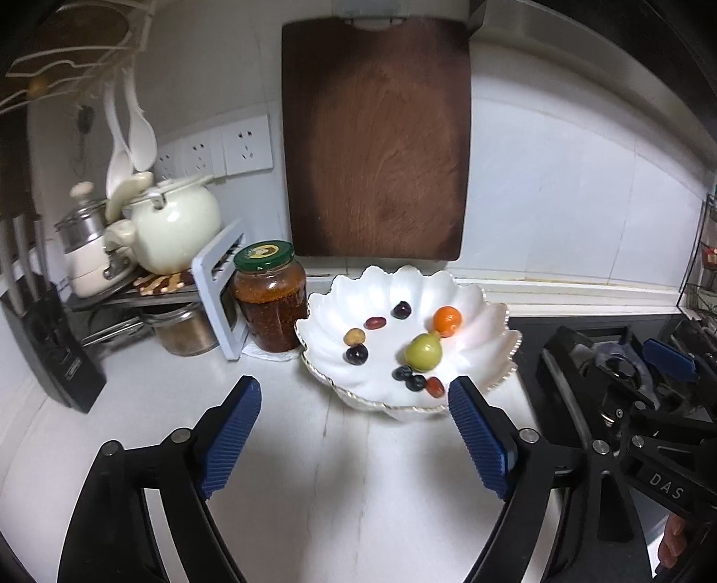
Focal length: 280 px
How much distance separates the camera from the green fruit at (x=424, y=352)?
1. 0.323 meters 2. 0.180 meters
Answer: 1
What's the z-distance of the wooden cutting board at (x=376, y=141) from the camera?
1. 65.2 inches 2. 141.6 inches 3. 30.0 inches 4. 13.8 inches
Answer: 4
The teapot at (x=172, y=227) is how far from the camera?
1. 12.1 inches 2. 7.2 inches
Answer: 1
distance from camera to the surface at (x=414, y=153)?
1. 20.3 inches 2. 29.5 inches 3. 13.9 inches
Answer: 3
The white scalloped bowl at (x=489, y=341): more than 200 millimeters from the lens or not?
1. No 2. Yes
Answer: 2
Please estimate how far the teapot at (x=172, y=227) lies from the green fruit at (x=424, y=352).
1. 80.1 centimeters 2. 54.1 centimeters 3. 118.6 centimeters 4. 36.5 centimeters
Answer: 4
